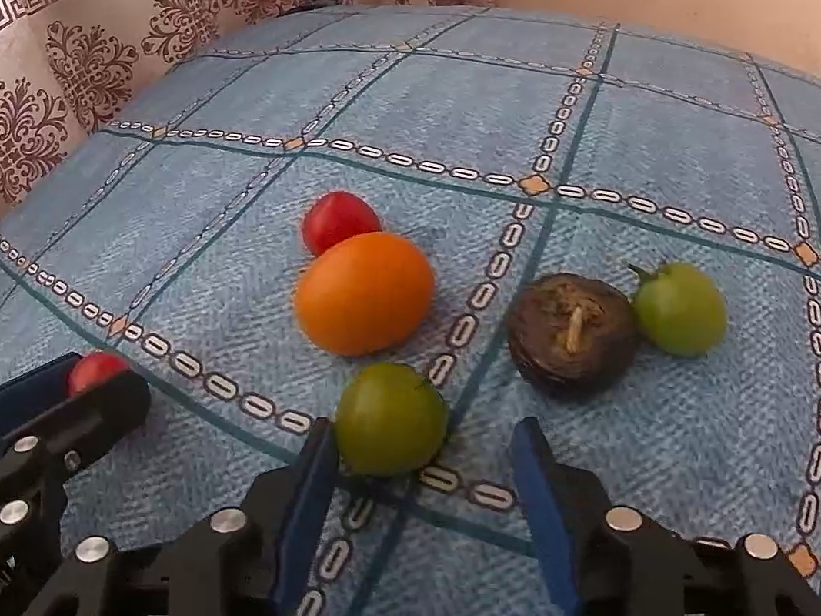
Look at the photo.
<question>Trimming the picture strip by strip from its top, does the orange fruit located at (364, 293) survive longer than the green tomato located at (391, 420)?</question>
<answer>No.</answer>
<question>Which of the two gets the larger horizontal pixel coordinate, the dark brown fruit located at (574, 336) or the orange fruit located at (364, 293)?</question>
<answer>The dark brown fruit.</answer>
<question>If a laser dot intended for the dark brown fruit located at (574, 336) fell on the orange fruit located at (364, 293), would the dot be off to the right or left of where it should be?</question>
<answer>Left.</answer>
